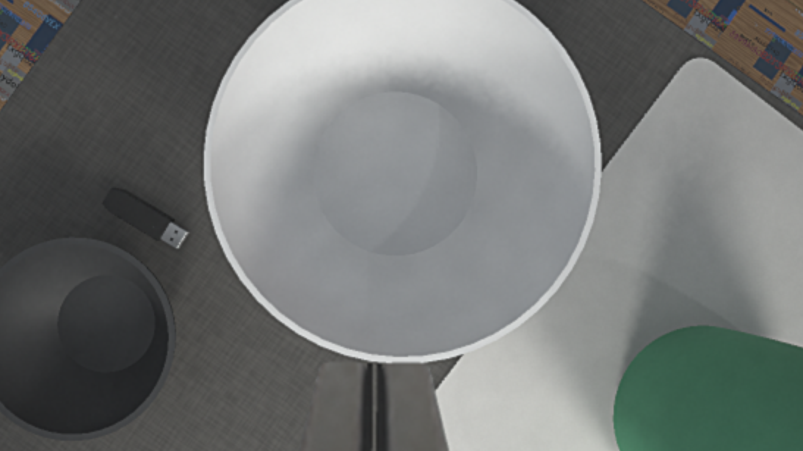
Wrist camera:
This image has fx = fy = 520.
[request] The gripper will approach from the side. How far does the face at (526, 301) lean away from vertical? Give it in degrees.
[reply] 7
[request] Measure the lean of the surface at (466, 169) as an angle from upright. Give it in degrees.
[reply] 90
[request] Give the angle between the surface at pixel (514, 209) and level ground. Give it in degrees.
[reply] 63
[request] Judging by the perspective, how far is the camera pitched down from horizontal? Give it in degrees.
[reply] 86
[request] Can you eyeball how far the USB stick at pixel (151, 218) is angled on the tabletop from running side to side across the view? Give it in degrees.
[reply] 31
